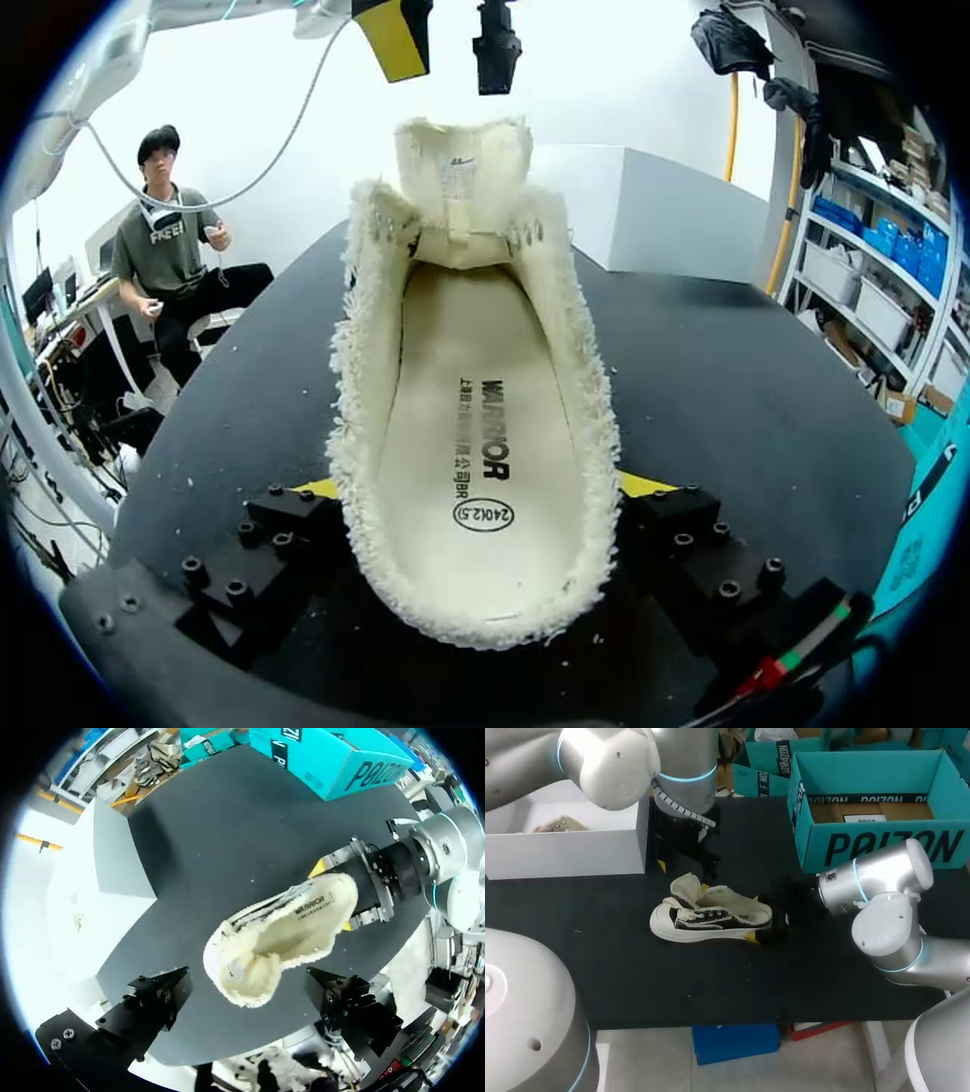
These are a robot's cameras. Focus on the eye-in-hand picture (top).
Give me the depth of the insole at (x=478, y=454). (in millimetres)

104 millimetres

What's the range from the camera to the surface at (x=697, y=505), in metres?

0.064 metres

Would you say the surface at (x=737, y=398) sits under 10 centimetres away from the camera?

no

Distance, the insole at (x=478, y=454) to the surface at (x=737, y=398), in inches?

7.1 inches

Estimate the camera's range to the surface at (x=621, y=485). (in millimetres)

90 millimetres

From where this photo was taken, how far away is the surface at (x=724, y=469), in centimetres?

12.1 centimetres

